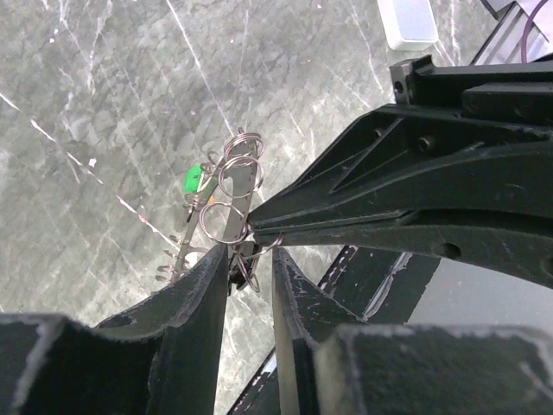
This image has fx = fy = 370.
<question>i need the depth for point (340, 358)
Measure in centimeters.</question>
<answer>3.7</answer>
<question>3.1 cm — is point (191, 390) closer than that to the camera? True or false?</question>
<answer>False.</answer>
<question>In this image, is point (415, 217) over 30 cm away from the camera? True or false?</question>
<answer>False.</answer>
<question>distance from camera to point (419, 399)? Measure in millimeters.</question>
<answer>30</answer>
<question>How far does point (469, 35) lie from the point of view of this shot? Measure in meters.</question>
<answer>0.573</answer>
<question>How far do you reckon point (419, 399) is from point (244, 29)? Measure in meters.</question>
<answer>0.452</answer>
